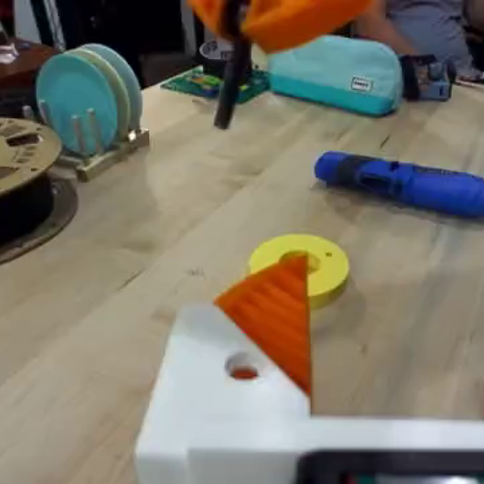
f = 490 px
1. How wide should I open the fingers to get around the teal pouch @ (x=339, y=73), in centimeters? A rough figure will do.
about 10 cm
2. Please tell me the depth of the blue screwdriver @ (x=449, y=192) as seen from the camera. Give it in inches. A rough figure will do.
about 20 in
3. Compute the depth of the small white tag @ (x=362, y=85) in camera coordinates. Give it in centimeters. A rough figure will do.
about 75 cm
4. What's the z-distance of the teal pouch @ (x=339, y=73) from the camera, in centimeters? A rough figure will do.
about 76 cm
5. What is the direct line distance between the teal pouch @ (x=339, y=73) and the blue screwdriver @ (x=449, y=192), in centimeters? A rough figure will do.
about 34 cm
